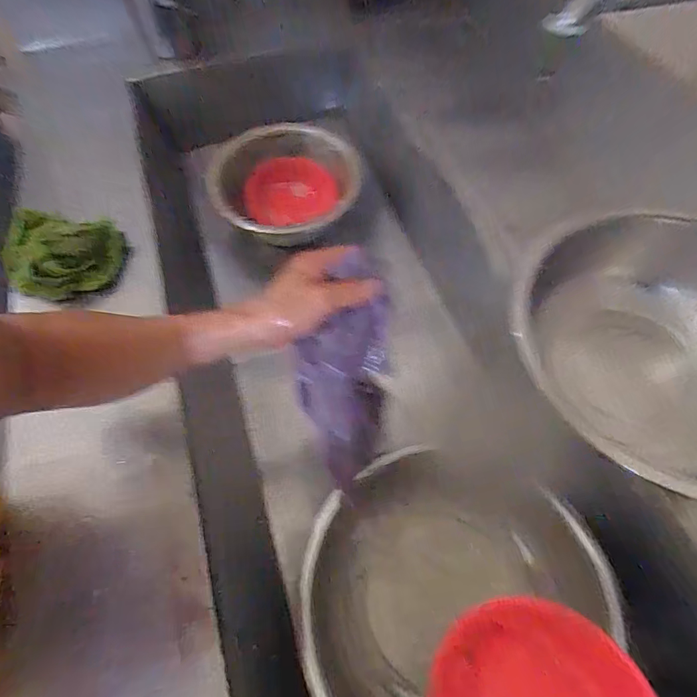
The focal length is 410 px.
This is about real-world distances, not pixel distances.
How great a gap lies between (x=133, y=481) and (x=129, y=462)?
24 millimetres

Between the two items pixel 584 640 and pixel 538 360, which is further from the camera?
pixel 538 360

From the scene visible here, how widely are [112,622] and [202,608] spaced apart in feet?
0.277

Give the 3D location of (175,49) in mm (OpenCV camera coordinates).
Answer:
(-343, -593, 804)

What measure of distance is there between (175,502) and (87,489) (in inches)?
3.93

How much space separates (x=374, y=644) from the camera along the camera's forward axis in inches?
19.86

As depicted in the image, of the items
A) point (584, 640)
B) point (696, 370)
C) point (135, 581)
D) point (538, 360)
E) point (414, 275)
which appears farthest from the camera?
point (414, 275)

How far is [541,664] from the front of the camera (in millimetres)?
354

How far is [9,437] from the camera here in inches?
17.86

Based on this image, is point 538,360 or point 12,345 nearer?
point 12,345

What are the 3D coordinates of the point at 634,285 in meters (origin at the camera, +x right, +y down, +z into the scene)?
(0.351, -0.078, 0.497)

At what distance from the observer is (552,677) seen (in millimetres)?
347

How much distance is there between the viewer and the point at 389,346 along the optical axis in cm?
42.7

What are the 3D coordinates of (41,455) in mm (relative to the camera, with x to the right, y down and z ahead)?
(-347, 120, 458)

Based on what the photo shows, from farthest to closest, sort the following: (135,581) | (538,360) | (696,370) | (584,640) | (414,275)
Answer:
(414,275), (538,360), (696,370), (135,581), (584,640)

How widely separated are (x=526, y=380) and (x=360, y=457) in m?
0.269

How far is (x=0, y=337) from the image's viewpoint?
34.7 centimetres

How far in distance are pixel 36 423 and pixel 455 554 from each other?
1.803ft

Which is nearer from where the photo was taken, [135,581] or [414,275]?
[135,581]

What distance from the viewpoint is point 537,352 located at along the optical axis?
580 mm

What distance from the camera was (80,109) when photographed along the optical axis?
3.123 feet

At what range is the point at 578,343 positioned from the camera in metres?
0.546

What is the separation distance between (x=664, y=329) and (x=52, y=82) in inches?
50.69
